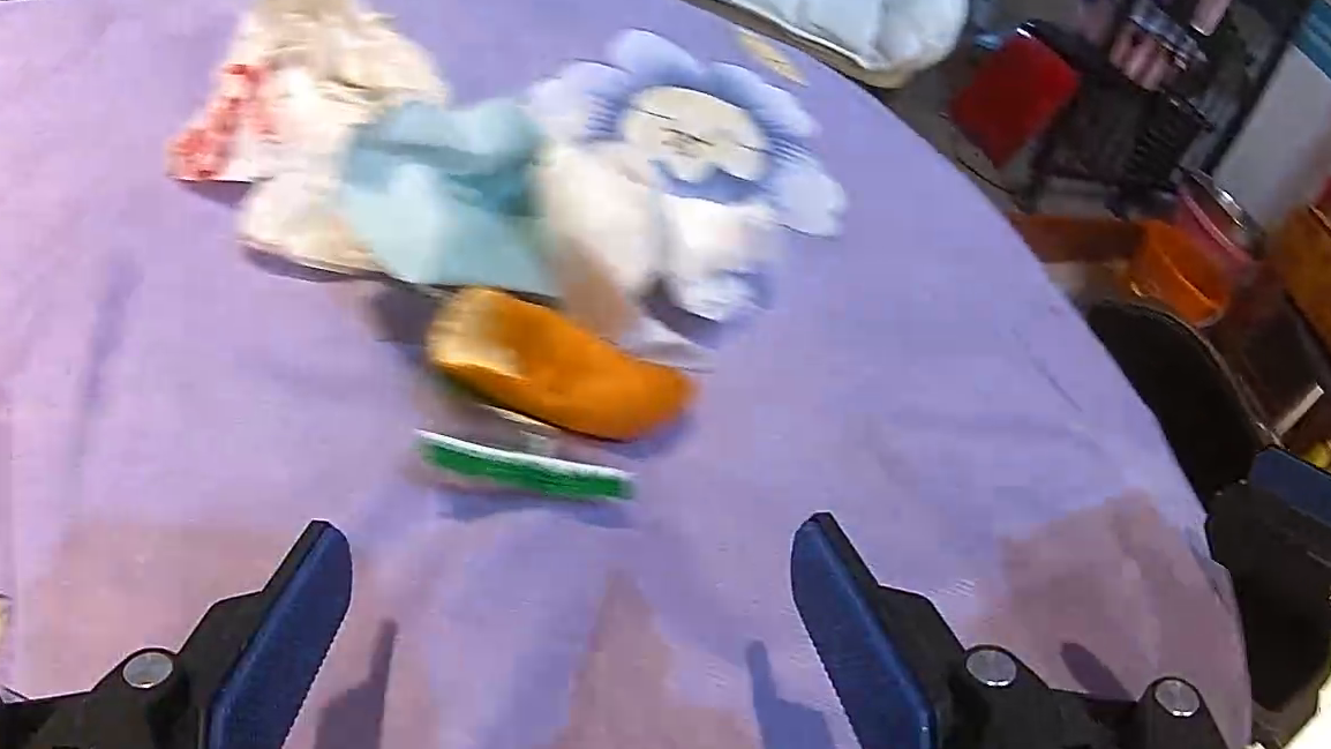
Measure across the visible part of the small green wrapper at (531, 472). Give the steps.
Actual size ≈ 5.5 cm
Opposite edges: (417, 449), (633, 493)
Apparent size = √((633 − 417)² + (493 − 449)²) = 220 px
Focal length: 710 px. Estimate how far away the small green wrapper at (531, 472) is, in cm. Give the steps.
Depth = focal length × actual size ÷ apparent size = 710 × 5.5 ÷ 220 = 17.8 cm
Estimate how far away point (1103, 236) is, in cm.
144.3
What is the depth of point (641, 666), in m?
0.150
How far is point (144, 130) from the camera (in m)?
0.242
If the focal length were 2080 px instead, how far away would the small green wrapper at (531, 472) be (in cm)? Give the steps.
Depth = focal length × actual size ÷ apparent size = 2080 × 5.5 ÷ 220 = 52.0 cm
